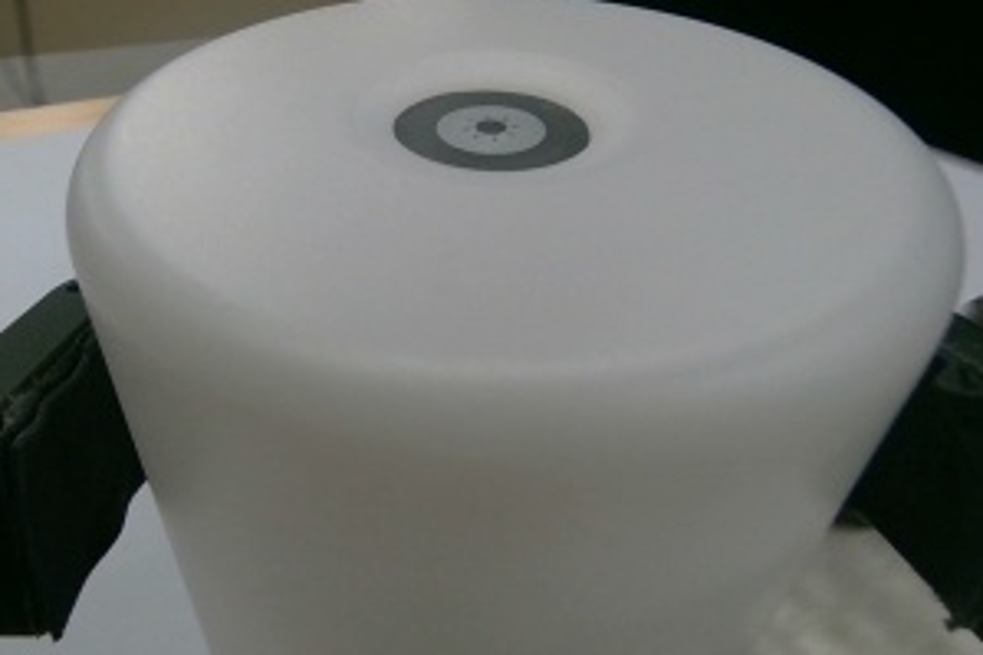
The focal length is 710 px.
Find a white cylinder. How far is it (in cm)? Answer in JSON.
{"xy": [517, 248], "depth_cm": 5.4}
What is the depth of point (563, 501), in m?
0.047
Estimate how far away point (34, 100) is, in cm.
148.7
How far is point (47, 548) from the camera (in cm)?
7.1
